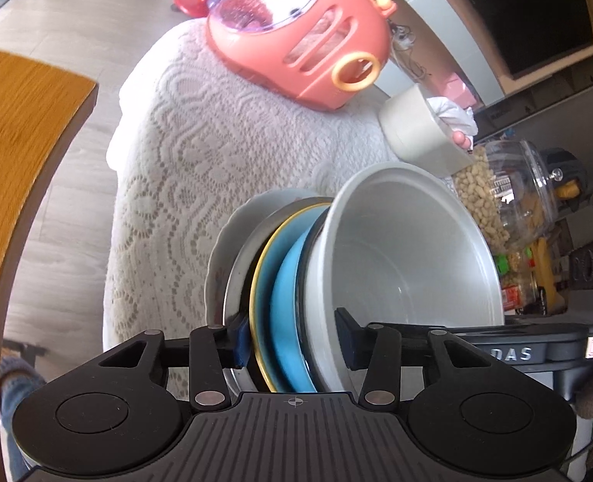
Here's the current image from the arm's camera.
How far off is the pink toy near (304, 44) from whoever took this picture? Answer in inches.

9.5

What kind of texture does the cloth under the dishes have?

A raised, lacy pattern

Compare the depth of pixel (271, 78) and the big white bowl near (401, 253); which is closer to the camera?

big white bowl near (401, 253)

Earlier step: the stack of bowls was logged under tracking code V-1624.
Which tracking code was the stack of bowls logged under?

The stack of bowls was logged under tracking code V-1624.

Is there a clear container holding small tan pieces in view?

Yes, on the right.

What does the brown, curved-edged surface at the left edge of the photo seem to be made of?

Wood

